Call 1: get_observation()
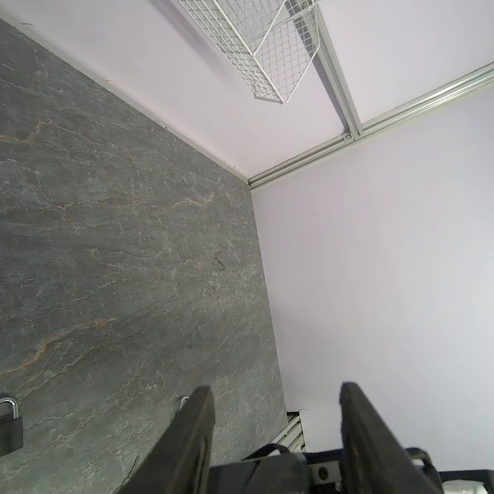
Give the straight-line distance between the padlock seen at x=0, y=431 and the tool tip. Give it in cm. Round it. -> 35
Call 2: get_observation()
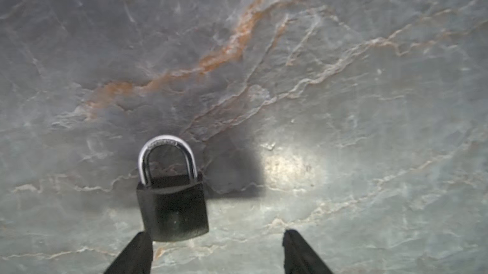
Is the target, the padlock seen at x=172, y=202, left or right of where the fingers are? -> left
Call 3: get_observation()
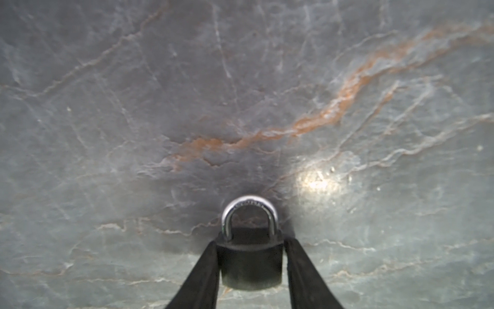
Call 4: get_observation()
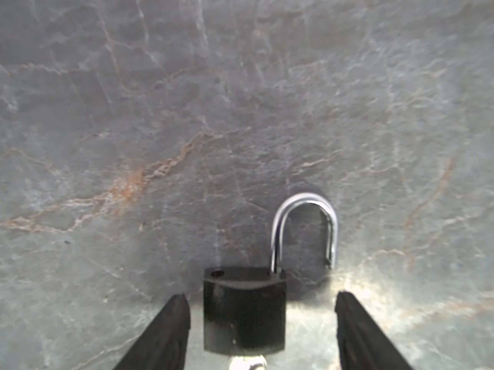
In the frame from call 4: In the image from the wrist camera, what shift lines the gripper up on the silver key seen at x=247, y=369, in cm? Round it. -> left by 0, down by 4
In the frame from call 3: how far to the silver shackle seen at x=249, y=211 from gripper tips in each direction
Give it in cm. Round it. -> right by 0, up by 2, forward by 1
